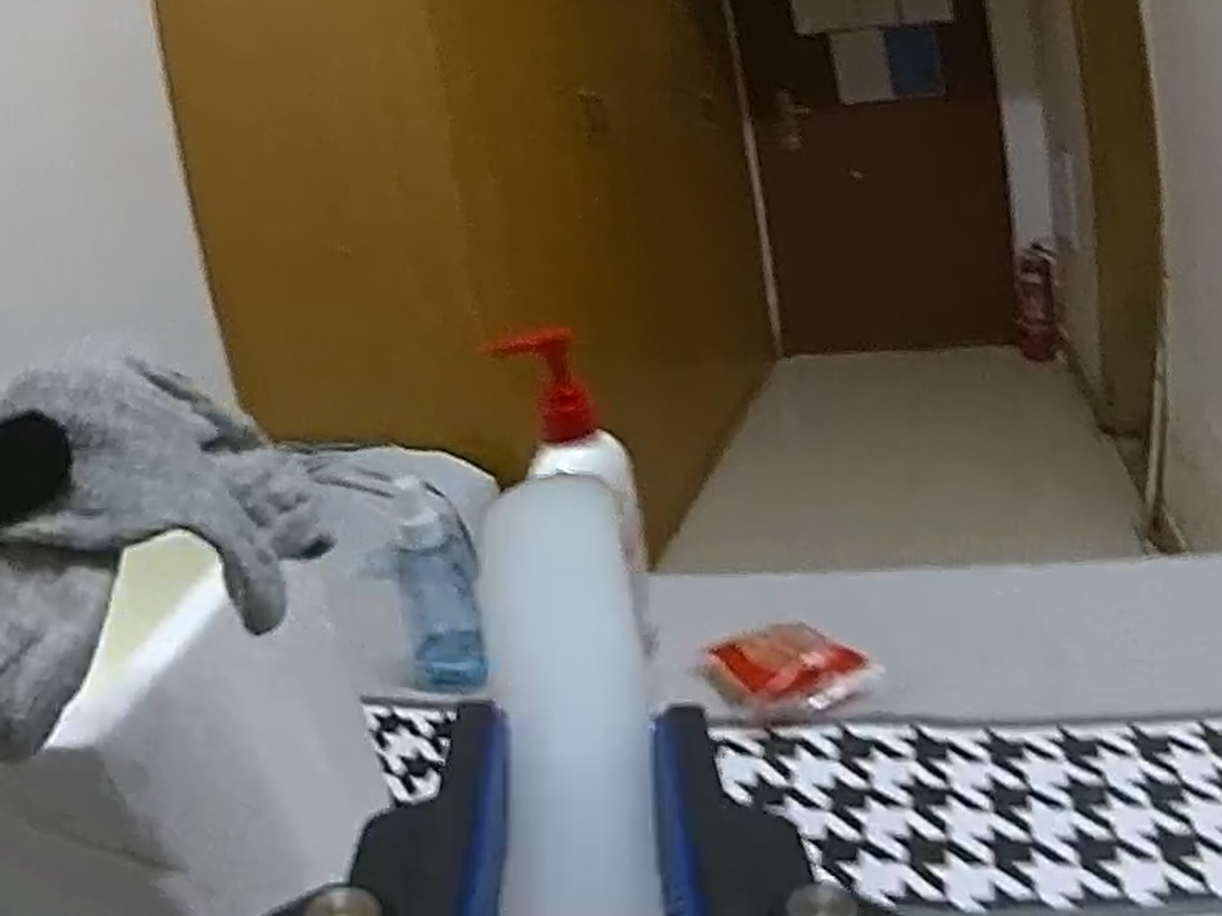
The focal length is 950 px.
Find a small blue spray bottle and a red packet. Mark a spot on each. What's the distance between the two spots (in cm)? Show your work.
Small blue spray bottle: pixel (437, 589), depth ≈ 52.6 cm
Red packet: pixel (790, 669), depth ≈ 45.0 cm
Gap across the image ≈ 18.5 cm
Depth gap = 52.6 - 45.0 = 7.6 cm
Distance = sqrt(gap across the image^2 + depth gap^2) = sqrt(18.5^2 + 7.6^2) = 20.0 cm
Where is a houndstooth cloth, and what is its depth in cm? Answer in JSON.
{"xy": [1117, 813], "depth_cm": 33.4}
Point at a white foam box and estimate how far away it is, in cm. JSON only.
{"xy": [79, 751], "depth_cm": 23.1}
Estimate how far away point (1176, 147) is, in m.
1.521
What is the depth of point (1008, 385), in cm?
316.6
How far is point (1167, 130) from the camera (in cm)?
155.0
